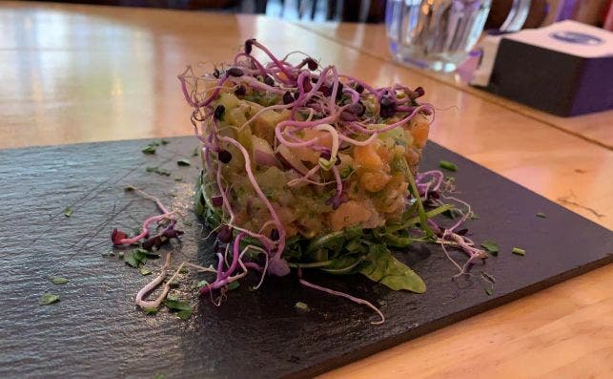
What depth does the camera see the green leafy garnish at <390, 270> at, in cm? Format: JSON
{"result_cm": 34.0}
